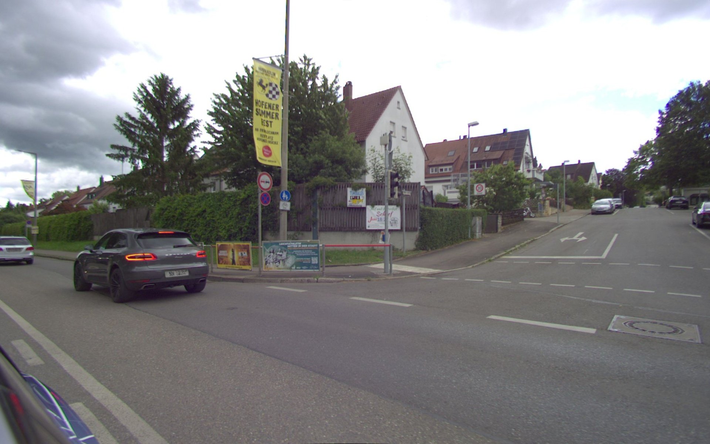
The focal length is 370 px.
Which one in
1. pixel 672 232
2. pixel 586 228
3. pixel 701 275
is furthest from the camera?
pixel 586 228

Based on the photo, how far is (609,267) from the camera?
10250mm

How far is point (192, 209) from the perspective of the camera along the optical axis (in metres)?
21.4

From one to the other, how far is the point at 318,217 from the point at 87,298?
30.2ft

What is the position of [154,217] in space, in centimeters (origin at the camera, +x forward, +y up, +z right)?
(2572, 19, -1363)

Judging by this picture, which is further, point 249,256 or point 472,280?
point 249,256

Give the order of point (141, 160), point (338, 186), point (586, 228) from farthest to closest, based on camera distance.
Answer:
point (141, 160)
point (586, 228)
point (338, 186)

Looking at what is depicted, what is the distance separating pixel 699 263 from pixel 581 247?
16.1 ft

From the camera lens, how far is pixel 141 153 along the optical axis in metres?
31.8

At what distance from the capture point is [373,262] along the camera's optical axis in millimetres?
13359

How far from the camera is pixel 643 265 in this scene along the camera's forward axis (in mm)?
10085

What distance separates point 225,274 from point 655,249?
559 inches

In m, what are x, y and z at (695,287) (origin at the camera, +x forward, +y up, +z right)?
(7.41, -1.31, 6.94)

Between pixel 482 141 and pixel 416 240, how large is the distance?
4304 cm

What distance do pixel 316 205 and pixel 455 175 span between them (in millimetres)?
39983

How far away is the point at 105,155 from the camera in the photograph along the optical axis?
3149 centimetres

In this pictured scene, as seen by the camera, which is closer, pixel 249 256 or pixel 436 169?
pixel 249 256

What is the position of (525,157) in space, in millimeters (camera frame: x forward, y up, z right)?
(50301, 8444, 24034)

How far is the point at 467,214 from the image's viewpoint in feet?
61.6

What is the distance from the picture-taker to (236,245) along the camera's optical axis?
12069mm

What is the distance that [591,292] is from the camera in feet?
23.9

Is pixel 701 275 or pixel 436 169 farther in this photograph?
pixel 436 169

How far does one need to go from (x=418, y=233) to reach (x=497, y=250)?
3344 mm
